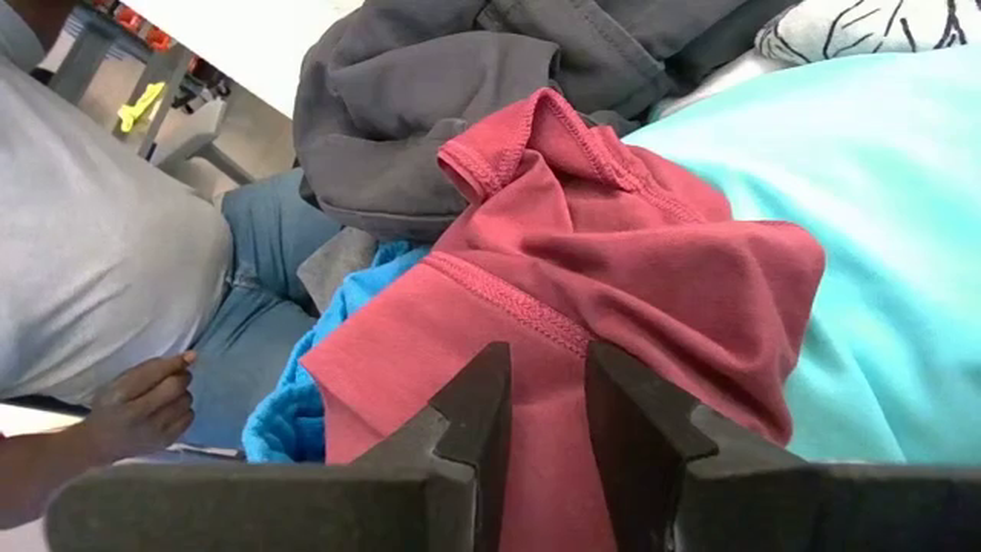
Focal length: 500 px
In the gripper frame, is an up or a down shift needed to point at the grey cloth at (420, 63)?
up
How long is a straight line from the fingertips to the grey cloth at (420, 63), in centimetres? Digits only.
17.7
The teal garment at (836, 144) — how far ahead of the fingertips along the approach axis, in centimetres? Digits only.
5.1
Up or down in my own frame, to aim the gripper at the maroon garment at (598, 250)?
up
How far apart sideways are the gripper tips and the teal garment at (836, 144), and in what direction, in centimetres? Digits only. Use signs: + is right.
+8.8
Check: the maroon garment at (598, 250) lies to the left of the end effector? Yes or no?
no
